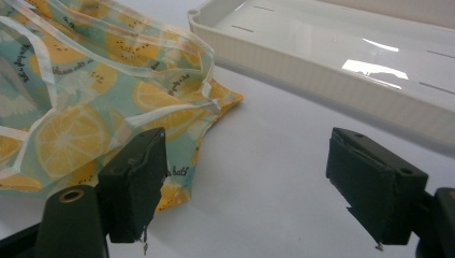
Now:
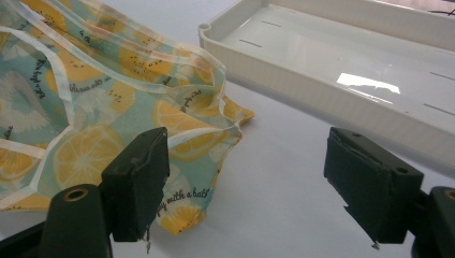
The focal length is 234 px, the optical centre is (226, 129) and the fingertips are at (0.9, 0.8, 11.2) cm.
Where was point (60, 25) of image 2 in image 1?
[44, 11]
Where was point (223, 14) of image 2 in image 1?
out of view
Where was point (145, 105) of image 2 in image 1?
[126, 85]
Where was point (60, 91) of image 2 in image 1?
[43, 74]
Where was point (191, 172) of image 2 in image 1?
[170, 150]
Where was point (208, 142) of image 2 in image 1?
[187, 120]
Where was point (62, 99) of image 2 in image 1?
[45, 82]
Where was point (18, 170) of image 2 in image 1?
[5, 153]
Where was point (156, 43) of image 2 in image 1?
[142, 26]
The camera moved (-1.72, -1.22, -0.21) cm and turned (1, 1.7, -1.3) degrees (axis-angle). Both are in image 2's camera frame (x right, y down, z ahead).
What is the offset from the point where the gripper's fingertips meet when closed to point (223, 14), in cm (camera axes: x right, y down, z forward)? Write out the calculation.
In image 1: out of view, so can't triangulate
Estimated depth ≈ 30.7 cm
Right of the camera = (x - centre x) * depth / focal length = (223 - 226) * 30.7 / 234 = -0.4 cm
Down from the camera = (y - centre y) * depth / focal length = (14 - 129) * 30.7 / 234 = -15.1 cm
Offset = (right, down, depth) - fingertips = (-0.4, -15.1, 30.7) - (0.9, 0.8, 11.2) = (-1.3, -15.9, 19.5) cm
Between the fingers? no
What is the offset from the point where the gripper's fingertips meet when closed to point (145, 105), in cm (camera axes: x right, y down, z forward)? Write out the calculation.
In image 1: (126, 85)
Lens distortion: small
Without the rotation = (126, 85) rotated by (-1, -1.7, 1.3) degrees = (119, 86)
Parallax in x = 119 - 145 = -26 px
Pixels from centre = 119 - 226 = -107 px
Depth = (focal length * move right - pixels from centre * move ahead) / parallax = (234 * (-1.72) - (-107) * (-0.21)) / (-26) = (-402.48 - 22.47) / (-26) = -424.95 / (-26) = 16.3 cm
Right of the camera = (x - centre x) * depth / focal length = (145 - 226) * 16.3 / 234 = -5.6 cm
Down from the camera = (y - centre y) * depth / focal length = (105 - 129) * 16.3 / 234 = -1.7 cm
Offset = (right, down, depth) - fingertips = (-5.6, -1.7, 16.3) - (0.9, 0.8, 11.2) = (-6.5, -2.5, 5.1) cm
Between the fingers? no
